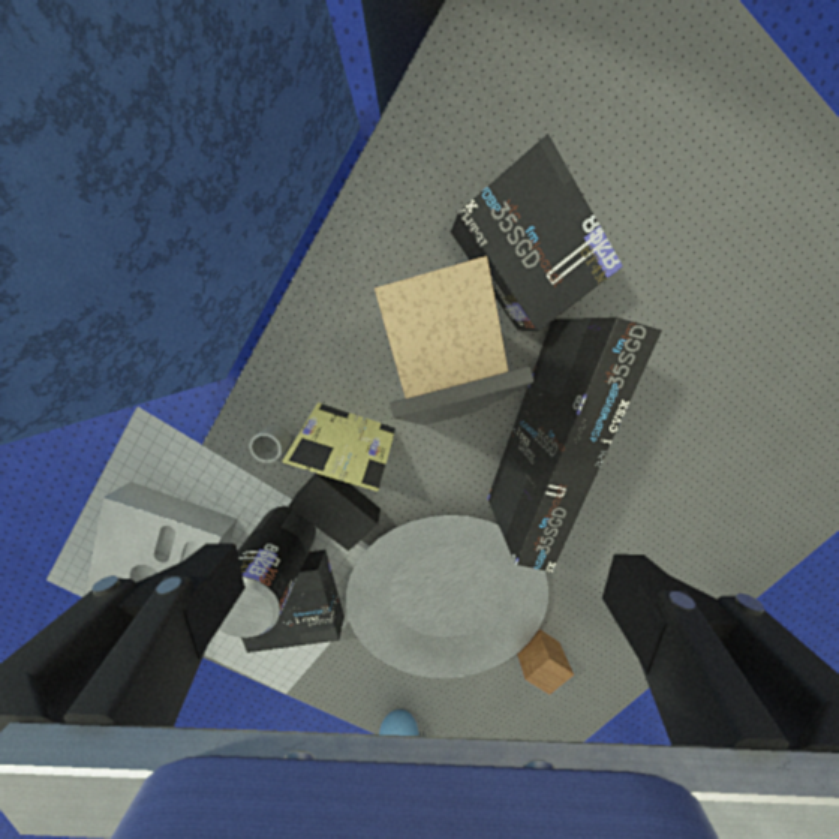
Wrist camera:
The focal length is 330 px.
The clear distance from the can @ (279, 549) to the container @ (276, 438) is 67 mm.
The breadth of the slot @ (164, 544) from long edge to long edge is 17 mm.
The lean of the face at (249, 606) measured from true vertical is 90°.
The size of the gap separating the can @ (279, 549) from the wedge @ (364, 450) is 94 mm.
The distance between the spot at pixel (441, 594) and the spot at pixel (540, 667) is 151 mm.
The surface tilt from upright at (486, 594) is 90°.
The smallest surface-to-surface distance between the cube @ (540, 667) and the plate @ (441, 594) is 11 mm.
